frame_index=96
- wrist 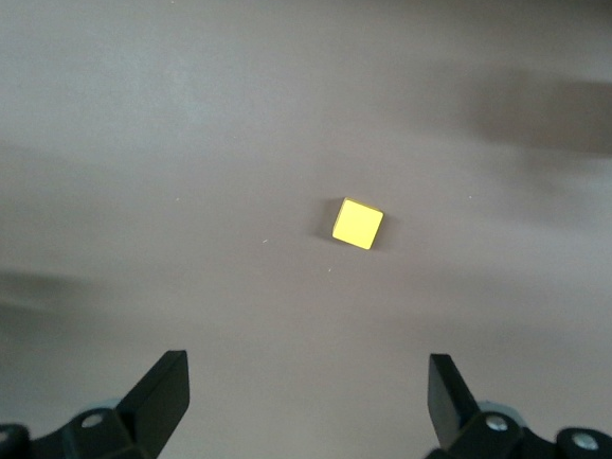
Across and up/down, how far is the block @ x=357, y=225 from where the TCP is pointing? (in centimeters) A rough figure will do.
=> 4 right, then 1 up
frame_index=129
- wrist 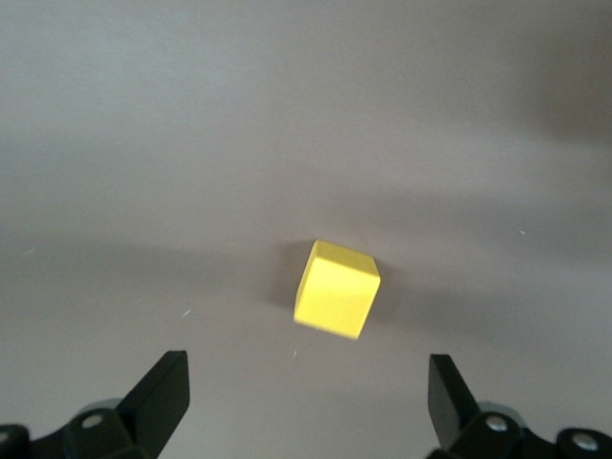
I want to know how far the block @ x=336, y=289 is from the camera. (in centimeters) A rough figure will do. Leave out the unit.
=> 29
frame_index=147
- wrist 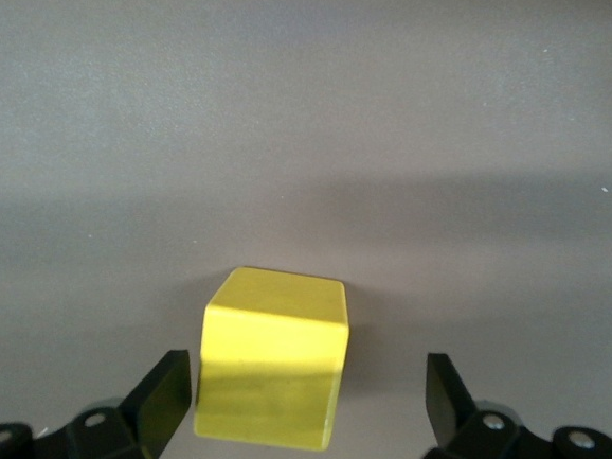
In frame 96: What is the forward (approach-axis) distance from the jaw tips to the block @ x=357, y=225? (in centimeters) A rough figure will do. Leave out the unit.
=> 35
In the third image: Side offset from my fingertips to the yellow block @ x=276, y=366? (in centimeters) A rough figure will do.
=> 1 left
